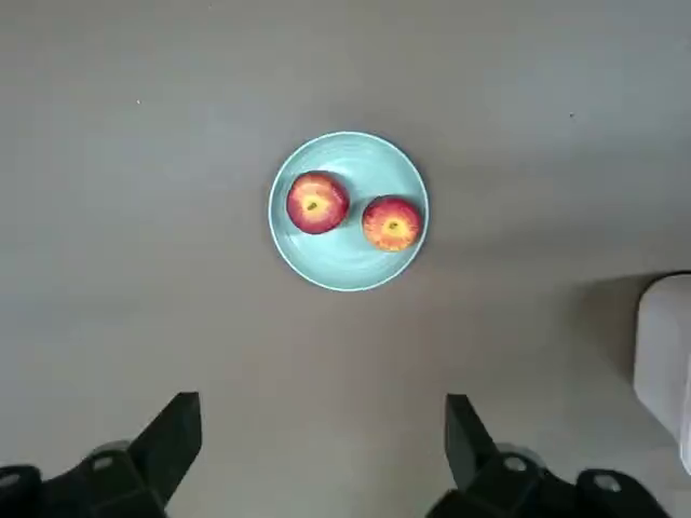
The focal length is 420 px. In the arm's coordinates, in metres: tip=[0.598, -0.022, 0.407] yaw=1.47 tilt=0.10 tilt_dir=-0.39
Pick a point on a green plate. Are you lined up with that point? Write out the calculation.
Green plate: pixel (337, 259)
Spot straight below the gripper: (354, 236)
Gap right in the image: about -0.023 m
Gap up in the image: about -0.031 m
Image right, in the arm's axes = (cos(yaw), sin(yaw)) = (cos(1.47), sin(1.47)) = (0.101, 0.995)
Image up, in the arm's axes = (-sin(yaw), cos(yaw)) = (-0.995, 0.101)
Move = gap right * image right + gap up * image up = -0.023 * (0.101, 0.995) + (-0.031) * (-0.995, 0.101) = (0.029, -0.026) m
New position = tip + move = (0.598, -0.022) + (0.029, -0.026) = (0.627, -0.048) m
Length of the move = sqrt(0.029^2 + (-0.026)^2) = 0.039 m
Lined up (within 0.02 m)? 0.039 >= 0.02, so no
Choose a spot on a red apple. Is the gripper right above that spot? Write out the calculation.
Red apple: pixel (317, 202)
Spot straight below the gripper: (354, 236)
Gap right in the image: about -0.040 m
Gap up in the image: about 0.048 m
Image right, in the arm's axes = (cos(yaw), sin(yaw)) = (cos(1.47), sin(1.47)) = (0.101, 0.995)
Image up, in the arm's axes = (-sin(yaw), cos(yaw)) = (-0.995, 0.101)
Move = gap right * image right + gap up * image up = -0.040 * (0.101, 0.995) + 0.048 * (-0.995, 0.101) = (-0.052, -0.035) m
New position = tip + move = (0.598, -0.022) + (-0.052, -0.035) = (0.546, -0.057) m
Length of the move = sqrt((-0.052)^2 + (-0.035)^2) = 0.063 m
Lined up (within 0.02 m)? 0.063 >= 0.02, so no
